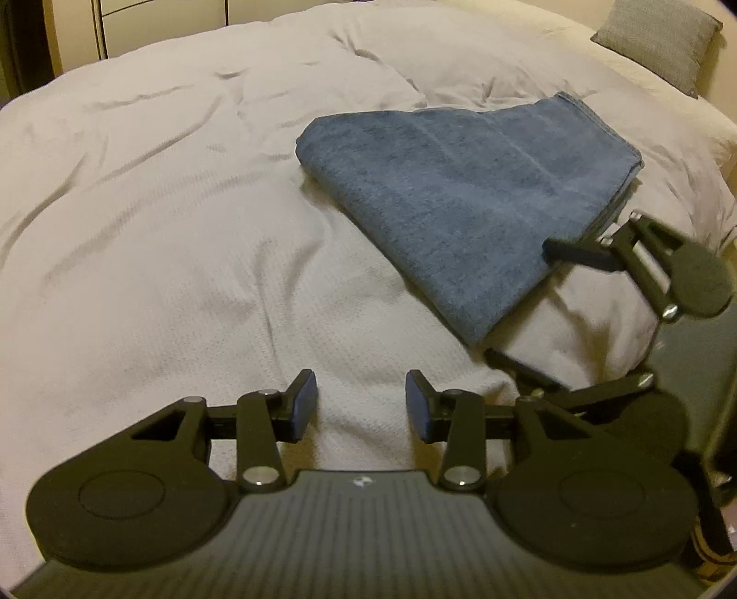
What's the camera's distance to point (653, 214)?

35.0 centimetres

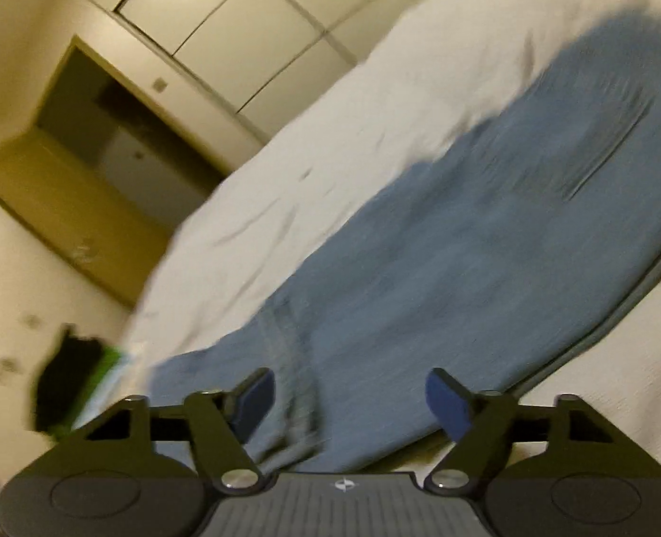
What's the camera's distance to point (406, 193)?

28.8 centimetres

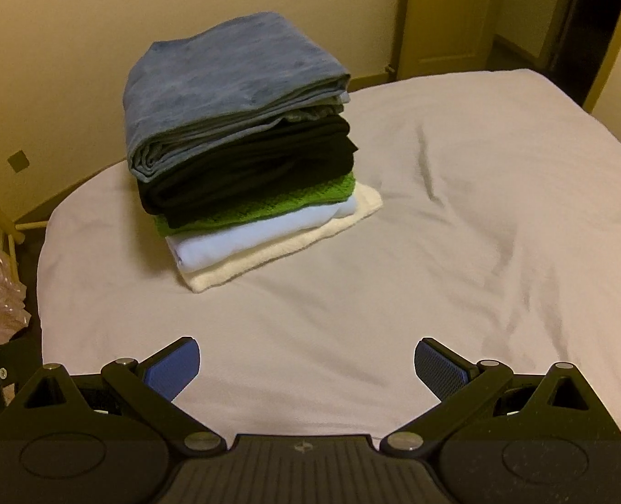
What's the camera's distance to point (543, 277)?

44.1 centimetres

